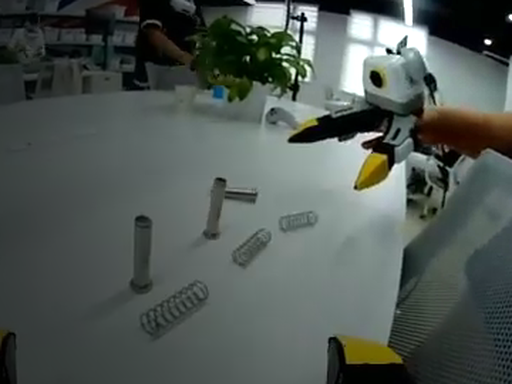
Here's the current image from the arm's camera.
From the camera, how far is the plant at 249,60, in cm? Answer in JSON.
{"answer_cm": 82}

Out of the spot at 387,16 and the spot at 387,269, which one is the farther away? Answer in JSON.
{"answer": "spot at 387,16"}

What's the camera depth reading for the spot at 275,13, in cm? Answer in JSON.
{"answer_cm": 490}

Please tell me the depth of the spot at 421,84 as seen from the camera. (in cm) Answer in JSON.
{"answer_cm": 31}

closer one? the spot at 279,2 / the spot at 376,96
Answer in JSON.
{"answer": "spot at 376,96"}

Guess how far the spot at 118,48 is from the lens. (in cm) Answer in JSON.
{"answer_cm": 367}

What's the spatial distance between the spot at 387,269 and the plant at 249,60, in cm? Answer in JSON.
{"answer_cm": 71}

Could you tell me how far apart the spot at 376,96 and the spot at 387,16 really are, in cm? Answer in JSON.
{"answer_cm": 527}

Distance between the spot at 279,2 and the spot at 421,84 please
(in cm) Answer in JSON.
{"answer_cm": 561}

